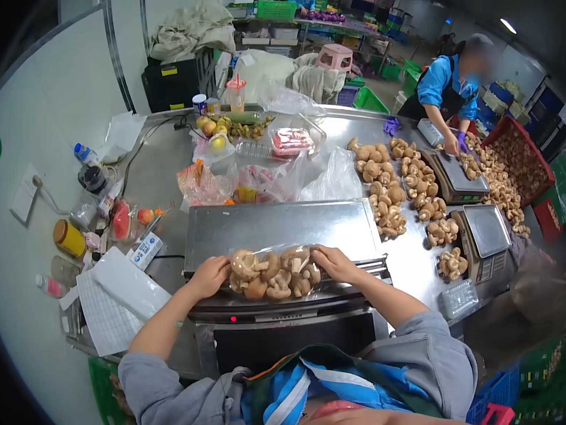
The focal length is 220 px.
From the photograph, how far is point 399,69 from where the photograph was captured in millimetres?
4041

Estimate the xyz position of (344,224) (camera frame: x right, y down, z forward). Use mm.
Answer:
(155, 31, 535)

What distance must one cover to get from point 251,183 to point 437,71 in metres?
1.145

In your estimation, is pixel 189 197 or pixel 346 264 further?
pixel 189 197

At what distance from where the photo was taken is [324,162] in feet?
2.889

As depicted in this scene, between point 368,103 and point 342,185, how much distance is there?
2366mm

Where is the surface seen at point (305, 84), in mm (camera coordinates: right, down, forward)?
(170, -1152, 1710)

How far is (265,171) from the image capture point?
783mm

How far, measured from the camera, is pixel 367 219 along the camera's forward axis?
54.8 cm

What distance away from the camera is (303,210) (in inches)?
21.63

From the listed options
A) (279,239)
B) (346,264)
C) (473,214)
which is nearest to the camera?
(346,264)

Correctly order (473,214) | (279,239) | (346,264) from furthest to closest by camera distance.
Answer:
(473,214) > (279,239) > (346,264)

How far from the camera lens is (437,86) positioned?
0.800 m

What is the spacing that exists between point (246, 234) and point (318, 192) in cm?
35.5

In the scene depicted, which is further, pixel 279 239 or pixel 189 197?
pixel 189 197

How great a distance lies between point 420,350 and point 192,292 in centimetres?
39.4

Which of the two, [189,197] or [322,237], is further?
[189,197]

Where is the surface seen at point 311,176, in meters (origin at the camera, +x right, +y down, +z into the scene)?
(0.112, -0.147, 0.869)

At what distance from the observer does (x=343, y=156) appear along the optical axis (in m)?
0.806

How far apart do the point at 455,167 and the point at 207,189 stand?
3.755 feet

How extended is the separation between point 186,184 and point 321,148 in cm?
55.1

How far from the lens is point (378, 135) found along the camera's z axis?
1.013 metres

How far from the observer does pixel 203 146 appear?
0.837m
